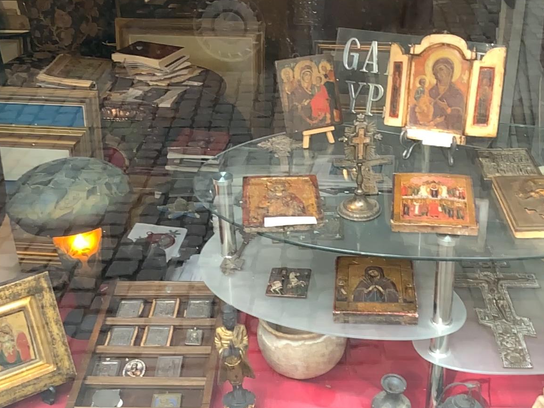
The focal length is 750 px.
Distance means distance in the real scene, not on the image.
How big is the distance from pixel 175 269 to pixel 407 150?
50 cm

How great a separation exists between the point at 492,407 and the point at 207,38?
88 cm

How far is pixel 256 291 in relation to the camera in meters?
1.42

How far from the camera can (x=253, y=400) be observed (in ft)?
4.69

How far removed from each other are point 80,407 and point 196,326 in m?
0.29

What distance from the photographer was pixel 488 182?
1184 mm

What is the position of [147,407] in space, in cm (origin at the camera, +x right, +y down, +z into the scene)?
(-23, 38, 141)

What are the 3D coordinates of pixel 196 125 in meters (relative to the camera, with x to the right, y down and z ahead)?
(-0.10, -0.11, 1.03)

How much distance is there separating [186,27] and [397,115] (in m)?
0.30

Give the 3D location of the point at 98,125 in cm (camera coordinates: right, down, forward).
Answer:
(-24, -11, 104)

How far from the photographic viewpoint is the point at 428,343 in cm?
132

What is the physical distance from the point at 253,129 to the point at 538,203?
0.50 metres

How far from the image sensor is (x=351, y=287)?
1372mm

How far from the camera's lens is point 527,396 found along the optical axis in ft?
4.61

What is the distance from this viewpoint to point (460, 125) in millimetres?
1050

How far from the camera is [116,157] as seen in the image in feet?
3.53

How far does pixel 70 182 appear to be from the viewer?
4.82ft

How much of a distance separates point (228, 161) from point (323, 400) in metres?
0.49
